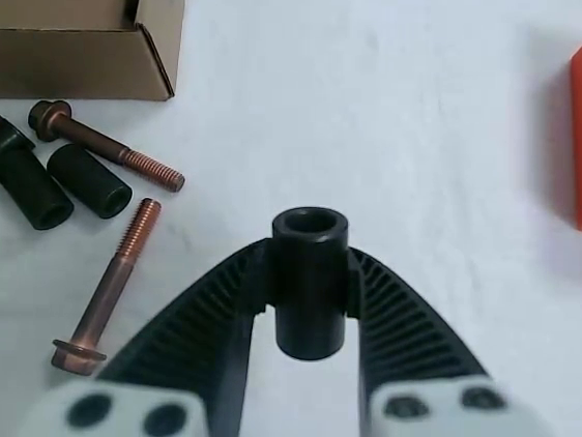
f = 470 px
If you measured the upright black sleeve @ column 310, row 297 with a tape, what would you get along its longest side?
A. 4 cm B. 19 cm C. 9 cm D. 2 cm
A

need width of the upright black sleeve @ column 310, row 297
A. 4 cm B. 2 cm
B

